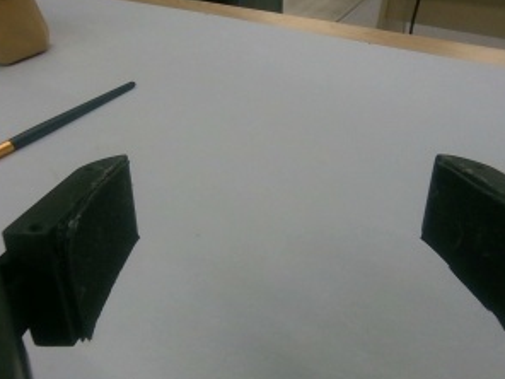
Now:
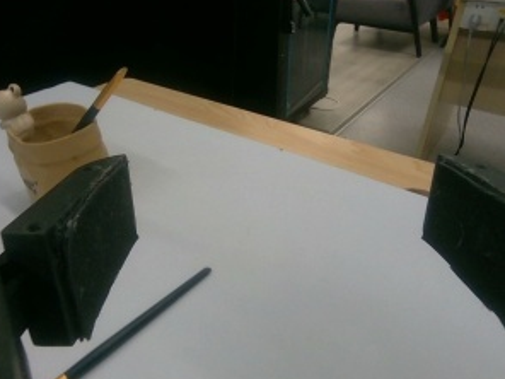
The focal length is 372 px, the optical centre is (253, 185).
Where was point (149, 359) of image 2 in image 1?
[81, 133]
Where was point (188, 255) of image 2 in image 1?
[117, 78]
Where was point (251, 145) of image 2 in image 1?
[180, 12]
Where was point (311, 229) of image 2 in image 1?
[226, 59]
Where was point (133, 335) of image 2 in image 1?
[68, 123]
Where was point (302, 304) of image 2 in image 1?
[212, 98]
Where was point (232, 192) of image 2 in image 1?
[159, 41]
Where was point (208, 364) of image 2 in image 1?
[131, 132]
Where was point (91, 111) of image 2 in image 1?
out of view
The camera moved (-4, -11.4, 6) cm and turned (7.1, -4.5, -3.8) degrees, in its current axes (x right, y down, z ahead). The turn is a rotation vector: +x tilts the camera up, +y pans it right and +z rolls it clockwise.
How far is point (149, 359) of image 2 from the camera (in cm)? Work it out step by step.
Match in image 1: (81, 133)
Lens distortion: small
Corrected for the turn = (81, 133) rotated by (-7.1, 4.5, 3.8) degrees = (119, 170)
Shift in y = 170 - 359 = -189 px
Pixels from centre = 170 - 185 = -15 px
Depth = (focal length × move down - pixels from centre × move ahead) / shift = (372 × (-11.4) - (-15) × 6) / (-189) = (-4240.8 - (-90)) / (-189) = -4150.8 / (-189) = 22.0 cm
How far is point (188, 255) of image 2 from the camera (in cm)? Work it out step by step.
Match in image 1: (117, 78)
Lens distortion: small
Corrected for the turn = (117, 78) rotated by (-7.1, 4.5, 3.8) degrees = (158, 121)
Shift in y = 121 - 255 = -134 px
Pixels from centre = 121 - 185 = -64 px
Depth = (focal length × move down - pixels from centre × move ahead) / shift = (372 × (-11.4) - (-64) × 6) / (-134) = (-4240.8 - (-384)) / (-134) = -3856.8 / (-134) = 28.8 cm
